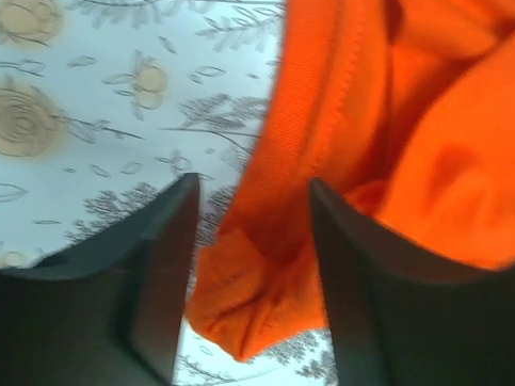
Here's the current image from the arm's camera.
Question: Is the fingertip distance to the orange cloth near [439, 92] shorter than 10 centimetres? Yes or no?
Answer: Yes.

